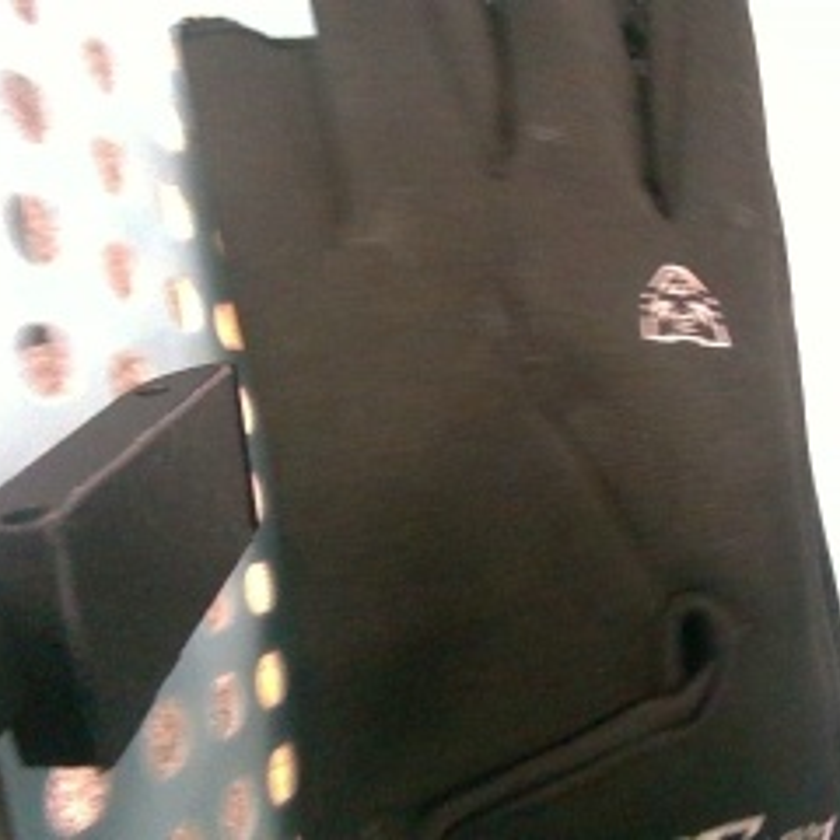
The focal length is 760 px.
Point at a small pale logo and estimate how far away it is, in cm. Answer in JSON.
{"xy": [684, 306], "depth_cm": 11.5}
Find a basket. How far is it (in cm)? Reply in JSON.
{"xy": [124, 225], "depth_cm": 10.5}
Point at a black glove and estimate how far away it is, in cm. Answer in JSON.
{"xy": [526, 435], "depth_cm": 11.0}
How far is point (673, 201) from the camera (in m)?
0.12
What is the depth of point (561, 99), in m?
0.12
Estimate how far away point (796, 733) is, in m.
0.11
